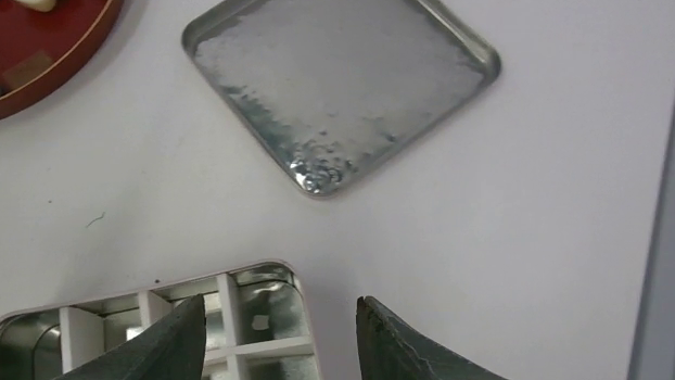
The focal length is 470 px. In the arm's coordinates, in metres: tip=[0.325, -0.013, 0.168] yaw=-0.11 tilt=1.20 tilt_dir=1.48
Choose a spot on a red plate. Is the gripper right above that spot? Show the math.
Red plate: at (0, 28)
Going straight down, the gripper lands at: (288, 346)
Error right in the image ~ -0.239 m
Error up in the image ~ 0.262 m
Image right, in the arm's axes = (cos(yaw), sin(yaw)) = (cos(-0.11), sin(-0.11)) = (0.994, -0.110)
Image up, in the arm's axes = (-sin(yaw), cos(yaw)) = (0.110, 0.994)
Move = error right * image right + error up * image up = -0.239 * (0.994, -0.110) + 0.262 * (0.110, 0.994) = (-0.209, 0.287) m
Target = tip + move = (0.325, -0.013) + (-0.209, 0.287) = (0.116, 0.274) m
Distance to move = sqrt((-0.209)**2 + 0.287**2) = 0.355 m
Lined up (within 0.02 m)? 0.355 >= 0.02, so no
